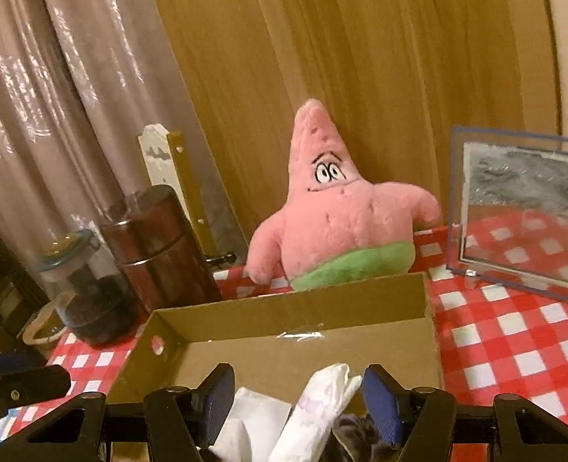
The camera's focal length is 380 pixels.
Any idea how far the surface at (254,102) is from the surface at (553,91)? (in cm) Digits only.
41
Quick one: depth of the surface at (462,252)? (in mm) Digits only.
424
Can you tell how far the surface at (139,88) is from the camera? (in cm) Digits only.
130
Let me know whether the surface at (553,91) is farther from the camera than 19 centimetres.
Yes.
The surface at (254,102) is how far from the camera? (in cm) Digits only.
49
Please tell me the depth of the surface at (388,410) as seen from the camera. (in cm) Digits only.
10
